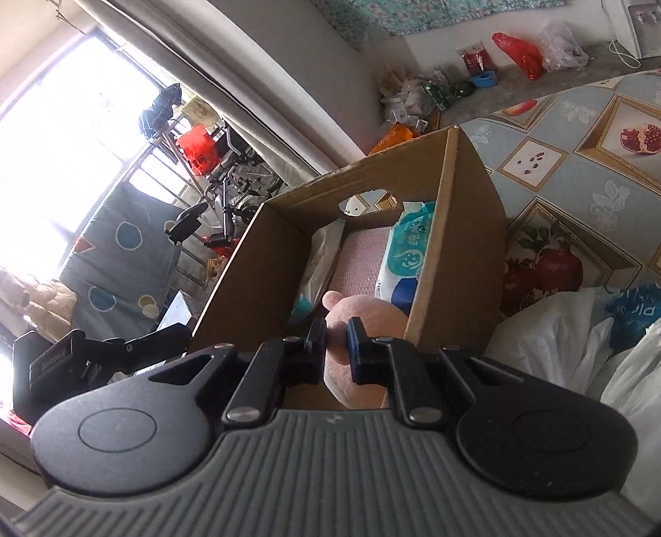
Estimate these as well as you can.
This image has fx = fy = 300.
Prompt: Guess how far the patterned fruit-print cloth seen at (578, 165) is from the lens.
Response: Roughly 25.6 cm.

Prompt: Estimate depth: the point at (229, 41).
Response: Roughly 117.6 cm.

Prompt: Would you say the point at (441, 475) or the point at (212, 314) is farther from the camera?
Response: The point at (212, 314).

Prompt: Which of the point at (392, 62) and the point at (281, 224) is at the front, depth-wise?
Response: The point at (281, 224).

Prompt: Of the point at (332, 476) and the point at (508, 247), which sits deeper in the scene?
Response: The point at (508, 247).

